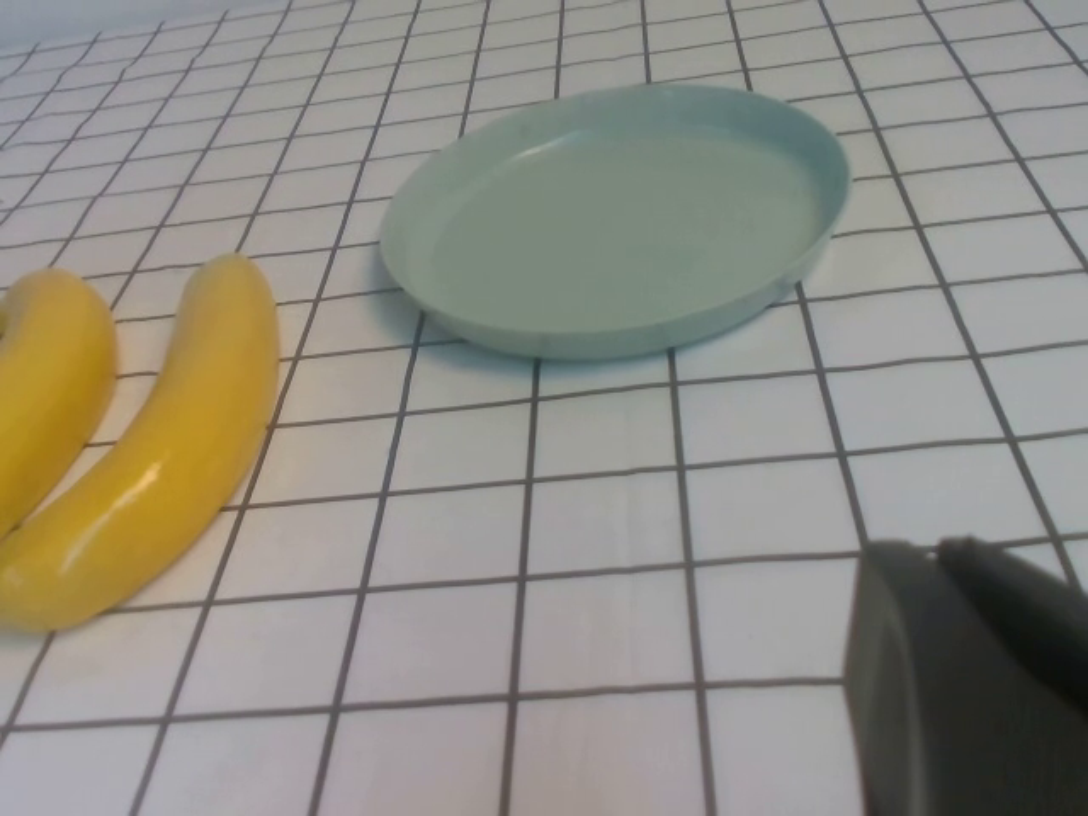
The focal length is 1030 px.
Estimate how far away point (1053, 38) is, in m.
0.56
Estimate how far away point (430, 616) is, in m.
0.32
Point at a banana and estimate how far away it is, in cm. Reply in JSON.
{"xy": [141, 505], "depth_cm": 34.0}
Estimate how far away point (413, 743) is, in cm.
28.9
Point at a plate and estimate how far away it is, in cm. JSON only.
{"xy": [602, 225], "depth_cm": 48.7}
